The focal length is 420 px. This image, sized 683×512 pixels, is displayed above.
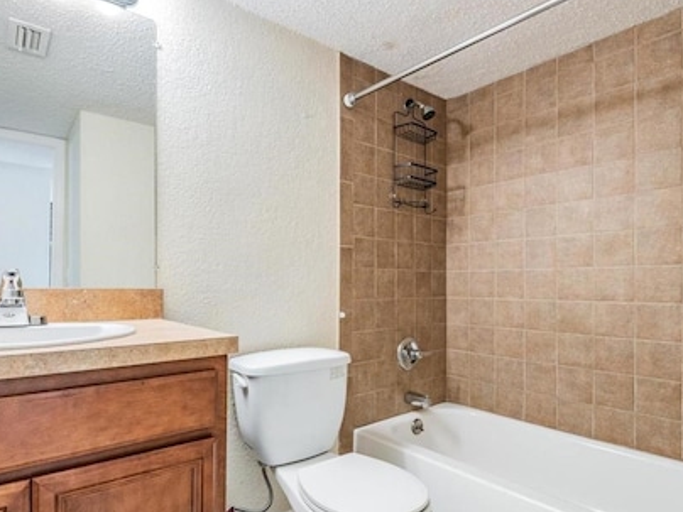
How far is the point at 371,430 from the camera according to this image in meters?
1.93

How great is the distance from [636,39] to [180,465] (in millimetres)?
2317

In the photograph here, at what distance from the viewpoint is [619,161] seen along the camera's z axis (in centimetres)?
193

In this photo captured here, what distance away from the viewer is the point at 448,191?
2.52m

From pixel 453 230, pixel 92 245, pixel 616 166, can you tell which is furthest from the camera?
pixel 453 230

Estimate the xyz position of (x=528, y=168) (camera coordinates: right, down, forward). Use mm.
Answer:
(928, -435, 2218)

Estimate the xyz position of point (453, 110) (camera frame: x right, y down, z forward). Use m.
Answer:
(0.63, -0.83, 2.53)

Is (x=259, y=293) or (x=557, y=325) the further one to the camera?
(x=557, y=325)

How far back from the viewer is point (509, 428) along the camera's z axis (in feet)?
6.93

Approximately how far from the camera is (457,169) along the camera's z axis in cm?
250

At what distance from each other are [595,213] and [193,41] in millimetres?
1831

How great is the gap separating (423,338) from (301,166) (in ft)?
3.75

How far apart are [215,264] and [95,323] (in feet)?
1.58

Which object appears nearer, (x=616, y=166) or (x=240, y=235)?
(x=240, y=235)

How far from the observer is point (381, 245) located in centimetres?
214

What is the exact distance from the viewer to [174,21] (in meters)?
1.52

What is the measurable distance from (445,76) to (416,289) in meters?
1.12

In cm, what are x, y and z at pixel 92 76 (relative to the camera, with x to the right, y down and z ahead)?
(-83, -59, 139)

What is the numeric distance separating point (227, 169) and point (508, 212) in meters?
1.46

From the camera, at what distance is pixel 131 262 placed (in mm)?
1362

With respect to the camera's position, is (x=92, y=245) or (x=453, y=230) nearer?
(x=92, y=245)

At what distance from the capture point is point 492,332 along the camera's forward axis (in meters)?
2.30

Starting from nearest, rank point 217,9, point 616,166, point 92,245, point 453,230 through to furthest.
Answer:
1. point 92,245
2. point 217,9
3. point 616,166
4. point 453,230
